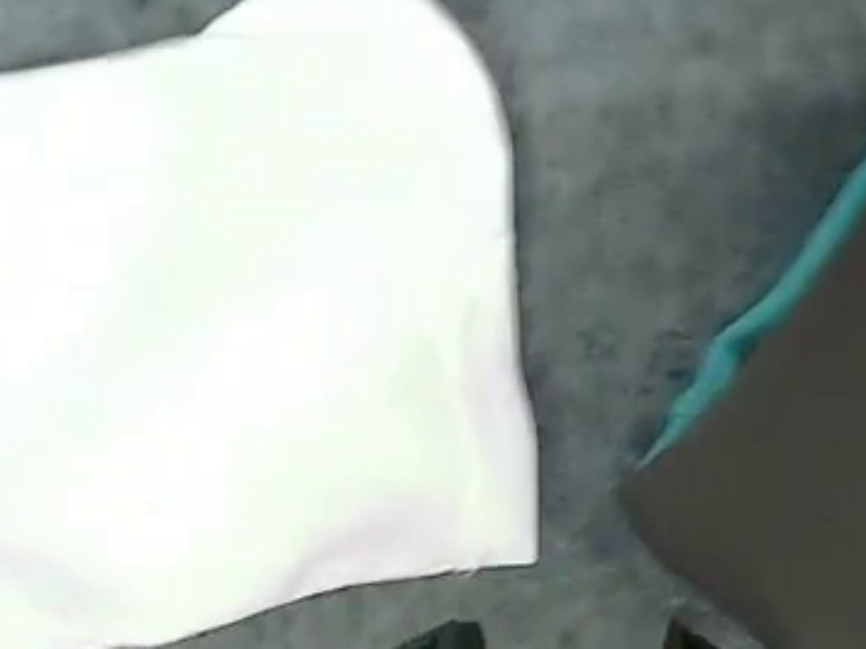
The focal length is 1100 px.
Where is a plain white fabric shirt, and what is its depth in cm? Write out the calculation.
Pixel: (137, 345)
Opposite edges: (57, 67), (177, 635)
Size in pixels = √((177 − 57)² + (635 − 67)²) = 581 px
True size ≈ 13.2 cm
Distance = focal length × true size ÷ size in pixels = 1100 × 13.2 ÷ 581 = 25.0 cm
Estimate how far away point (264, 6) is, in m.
0.249
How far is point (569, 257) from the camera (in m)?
0.266
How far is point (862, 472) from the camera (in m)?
0.254
